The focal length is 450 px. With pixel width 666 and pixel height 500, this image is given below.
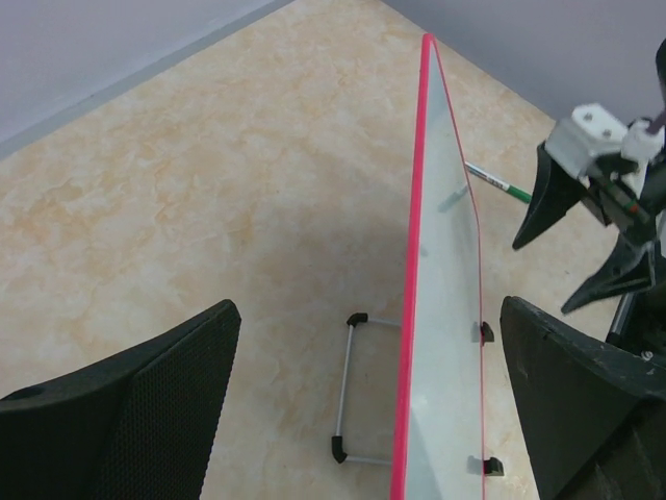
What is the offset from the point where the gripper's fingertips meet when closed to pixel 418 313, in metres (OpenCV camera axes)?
(0.034, 0.014, 0.089)

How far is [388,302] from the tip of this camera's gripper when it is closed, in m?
0.395

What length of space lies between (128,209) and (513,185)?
1.733 ft

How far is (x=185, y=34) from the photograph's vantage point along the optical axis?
666 mm

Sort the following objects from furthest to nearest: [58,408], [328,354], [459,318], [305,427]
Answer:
[328,354]
[305,427]
[459,318]
[58,408]

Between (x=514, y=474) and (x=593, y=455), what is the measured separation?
0.460 metres

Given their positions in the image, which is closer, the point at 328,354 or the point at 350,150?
the point at 328,354

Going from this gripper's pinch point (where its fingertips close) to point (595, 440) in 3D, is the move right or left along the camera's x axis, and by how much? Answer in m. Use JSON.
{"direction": "right", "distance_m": 0.037}

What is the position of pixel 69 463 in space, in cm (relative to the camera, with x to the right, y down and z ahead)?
(-3.8, 3.1, 6.8)

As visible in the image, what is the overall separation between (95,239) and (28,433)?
1.637ft

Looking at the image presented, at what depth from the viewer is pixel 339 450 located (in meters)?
0.445

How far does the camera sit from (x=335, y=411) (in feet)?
1.527

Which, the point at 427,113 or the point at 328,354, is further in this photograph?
the point at 328,354

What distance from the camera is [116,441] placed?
0.263ft

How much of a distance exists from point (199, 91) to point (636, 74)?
694 millimetres

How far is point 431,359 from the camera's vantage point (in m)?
0.259

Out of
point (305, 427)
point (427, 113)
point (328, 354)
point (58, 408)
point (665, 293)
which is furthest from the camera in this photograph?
point (665, 293)

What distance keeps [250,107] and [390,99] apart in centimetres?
22.2

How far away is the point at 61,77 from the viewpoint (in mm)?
556

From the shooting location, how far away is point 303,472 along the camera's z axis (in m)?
0.434

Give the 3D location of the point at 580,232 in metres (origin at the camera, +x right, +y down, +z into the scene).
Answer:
(0.376, -0.026, 0.652)

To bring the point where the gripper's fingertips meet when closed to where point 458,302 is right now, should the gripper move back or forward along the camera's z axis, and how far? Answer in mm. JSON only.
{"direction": "forward", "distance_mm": 215}

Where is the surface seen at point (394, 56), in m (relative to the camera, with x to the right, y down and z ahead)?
(0.107, -0.331, 0.764)

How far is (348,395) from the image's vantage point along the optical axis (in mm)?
476

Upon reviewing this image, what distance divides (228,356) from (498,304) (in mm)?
493

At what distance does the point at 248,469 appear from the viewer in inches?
16.80

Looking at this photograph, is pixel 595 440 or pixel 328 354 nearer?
pixel 595 440
